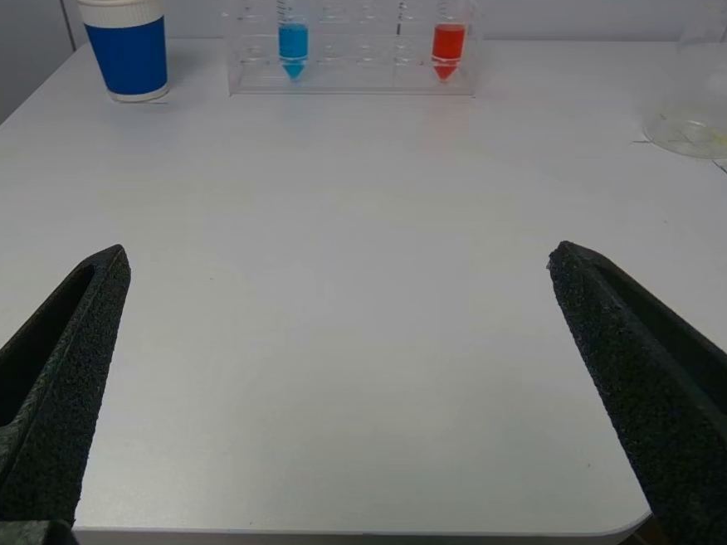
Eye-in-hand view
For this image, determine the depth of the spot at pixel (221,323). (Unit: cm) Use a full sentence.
The z-distance from the camera to the spot at pixel (221,323) is 28.5 centimetres.

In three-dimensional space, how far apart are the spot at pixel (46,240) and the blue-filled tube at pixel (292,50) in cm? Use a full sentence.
Measured point to point, the spot at pixel (46,240) and the blue-filled tube at pixel (292,50) are 29.0 centimetres apart.

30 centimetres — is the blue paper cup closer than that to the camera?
no

